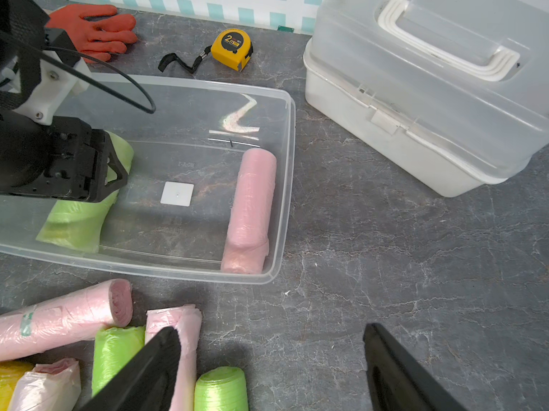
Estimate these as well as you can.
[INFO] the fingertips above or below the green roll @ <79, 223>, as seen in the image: Below.
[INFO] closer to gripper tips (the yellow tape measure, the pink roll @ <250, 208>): The pink roll.
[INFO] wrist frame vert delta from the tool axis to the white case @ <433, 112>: Up 60 millimetres.
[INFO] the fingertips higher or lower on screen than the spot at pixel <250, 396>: Higher.
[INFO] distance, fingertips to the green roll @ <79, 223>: 290 millimetres.
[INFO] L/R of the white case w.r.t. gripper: Right.
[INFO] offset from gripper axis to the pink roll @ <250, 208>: Left 24 millimetres, then down 37 millimetres.
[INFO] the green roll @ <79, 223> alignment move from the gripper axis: Left 223 millimetres, then down 51 millimetres.
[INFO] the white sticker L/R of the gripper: Left.
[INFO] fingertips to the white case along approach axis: 207 millimetres.
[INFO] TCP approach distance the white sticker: 243 millimetres.
